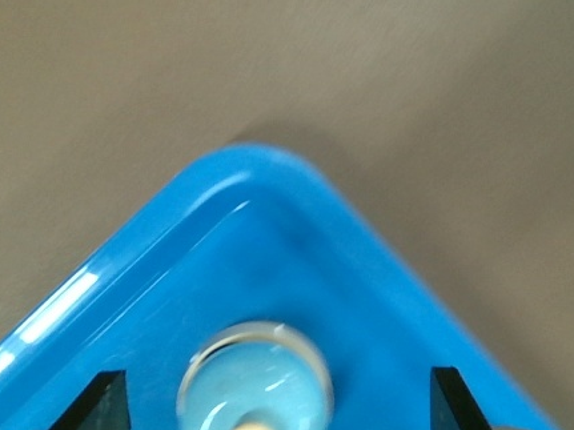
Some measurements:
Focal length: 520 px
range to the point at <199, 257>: 9 inches
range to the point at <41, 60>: 9 inches
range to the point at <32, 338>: 8 inches
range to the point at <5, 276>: 9 inches
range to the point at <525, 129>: 9 inches
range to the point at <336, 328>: 9 inches
